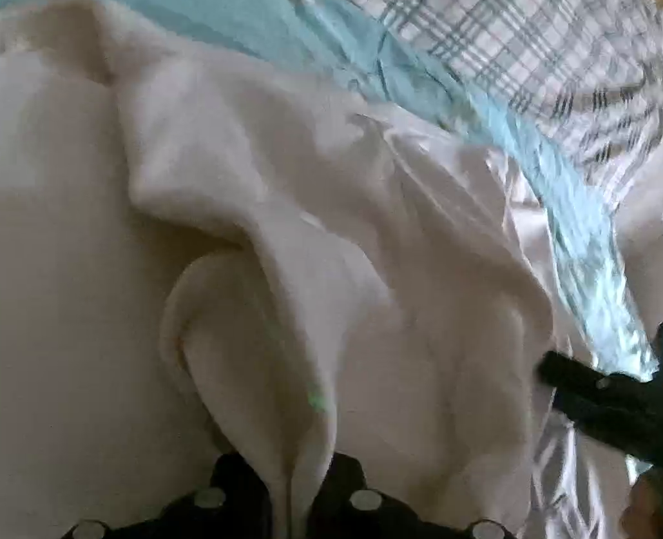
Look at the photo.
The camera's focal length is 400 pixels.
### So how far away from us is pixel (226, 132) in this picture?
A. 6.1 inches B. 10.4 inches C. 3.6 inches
A.

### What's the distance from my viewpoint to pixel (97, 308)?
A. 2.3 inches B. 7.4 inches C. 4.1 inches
C.

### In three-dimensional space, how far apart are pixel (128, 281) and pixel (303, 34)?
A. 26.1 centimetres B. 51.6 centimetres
A.

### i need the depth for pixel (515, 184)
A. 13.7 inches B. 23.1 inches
A.

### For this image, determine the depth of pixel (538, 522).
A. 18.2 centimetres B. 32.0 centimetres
A.

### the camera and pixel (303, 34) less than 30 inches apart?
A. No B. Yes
B.

